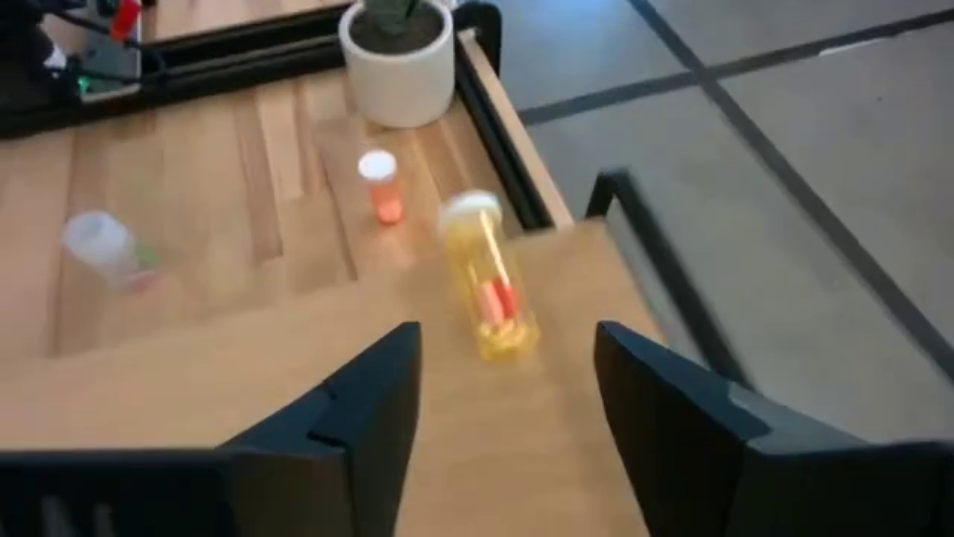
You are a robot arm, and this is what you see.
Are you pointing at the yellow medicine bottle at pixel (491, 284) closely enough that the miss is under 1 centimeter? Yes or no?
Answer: no
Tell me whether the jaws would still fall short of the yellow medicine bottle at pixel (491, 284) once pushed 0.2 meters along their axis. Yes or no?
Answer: no
